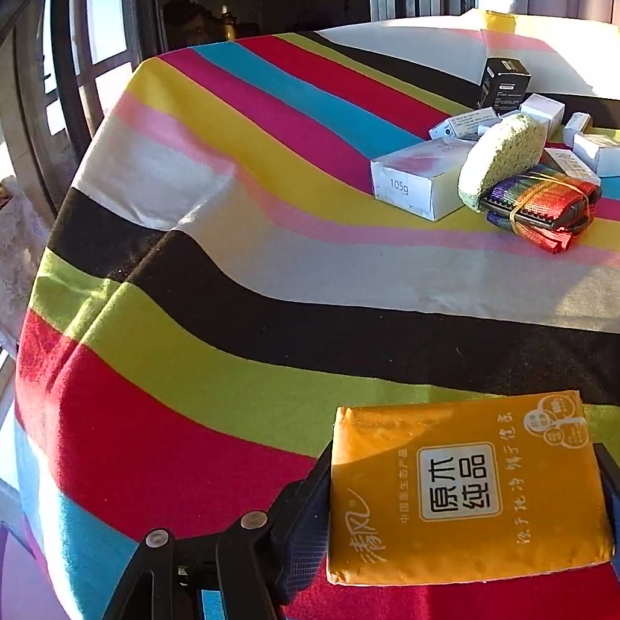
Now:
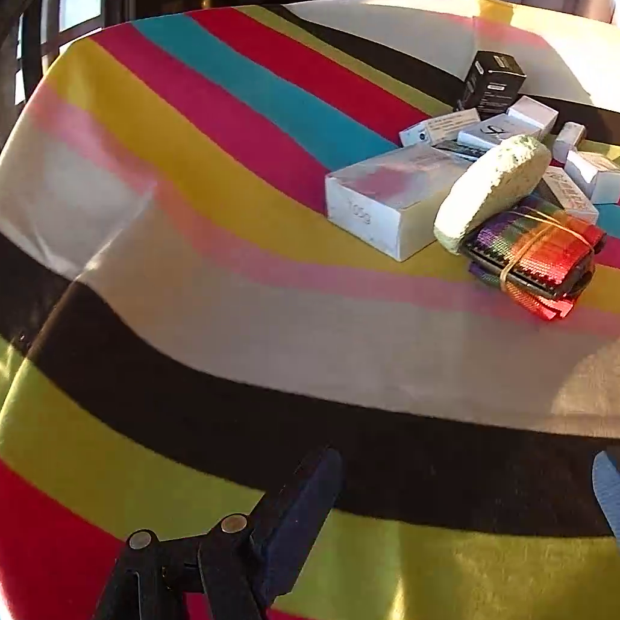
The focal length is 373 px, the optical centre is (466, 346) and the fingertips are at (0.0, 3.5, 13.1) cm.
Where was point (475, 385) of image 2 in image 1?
[493, 296]
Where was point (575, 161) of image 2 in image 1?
[581, 143]
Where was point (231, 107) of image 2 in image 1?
[284, 112]
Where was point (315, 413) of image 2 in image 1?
[365, 317]
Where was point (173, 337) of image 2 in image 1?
[251, 275]
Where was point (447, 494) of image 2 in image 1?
[469, 365]
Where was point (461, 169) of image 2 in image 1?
[475, 144]
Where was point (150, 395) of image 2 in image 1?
[229, 314]
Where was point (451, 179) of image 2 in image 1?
[468, 152]
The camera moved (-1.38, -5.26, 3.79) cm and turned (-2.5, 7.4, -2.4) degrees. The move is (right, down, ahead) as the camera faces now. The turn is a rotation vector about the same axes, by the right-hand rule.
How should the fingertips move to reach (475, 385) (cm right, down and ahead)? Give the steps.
In image 1: (493, 296)
Lens distortion: small
Corrected for the turn = (493, 296) rotated by (2.5, -7.4, 2.4) degrees = (447, 280)
Parallax in y = 280 - 385 = -105 px
Pixels from centre = 280 - 346 = -66 px
Depth = (focal length * move down - pixels from centre * move ahead) / parallax = (373 * (-5.26) - (-66) * 3.79) / (-105) = (-1961.98 - (-250.14)) / (-105) = -1711.84 / (-105) = 16.3 cm
Right of the camera = (x - centre x) * depth / focal length = (475 - 466) * 16.3 / 373 = 0.4 cm
Down from the camera = (y - centre y) * depth / focal length = (385 - 346) * 16.3 / 373 = 1.7 cm
From the fingertips = (right, down, depth) - fingertips = (0.4, 1.7, 16.3) - (0.0, 3.5, 13.1) = (0.4, -1.8, 3.2) cm
Between the fingers? no
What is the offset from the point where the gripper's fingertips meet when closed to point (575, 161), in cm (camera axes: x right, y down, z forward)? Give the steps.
In image 1: (581, 143)
Lens distortion: too large to triangulate
Depth by eye ~ 28.5 cm
Right of the camera ~ 9.5 cm
Down from the camera ~ -16.0 cm
From the fingertips = (right, down, depth) - fingertips = (9.5, -16.0, 28.5) - (0.0, 3.5, 13.1) = (9.5, -19.5, 15.4) cm
Between the fingers? no
